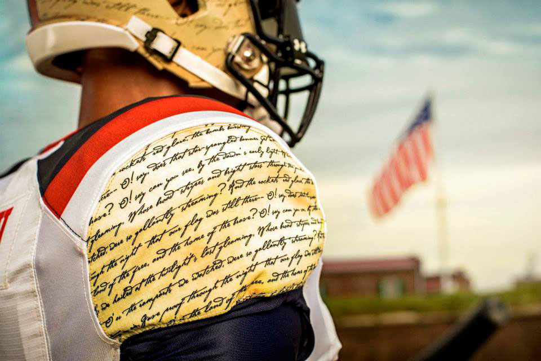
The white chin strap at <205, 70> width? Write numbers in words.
Two centimetres
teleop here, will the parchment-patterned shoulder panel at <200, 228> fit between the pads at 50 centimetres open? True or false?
True
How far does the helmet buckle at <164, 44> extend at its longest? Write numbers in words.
Four centimetres
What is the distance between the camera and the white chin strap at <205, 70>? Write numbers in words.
One hundred three centimetres
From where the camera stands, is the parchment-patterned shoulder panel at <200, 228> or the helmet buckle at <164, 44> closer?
The parchment-patterned shoulder panel
